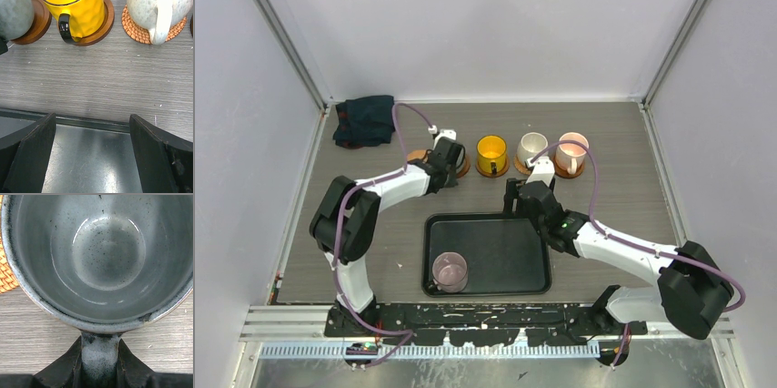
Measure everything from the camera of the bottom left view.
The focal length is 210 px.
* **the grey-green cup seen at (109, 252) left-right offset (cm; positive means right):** 0.7
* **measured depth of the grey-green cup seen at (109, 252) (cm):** 12.4
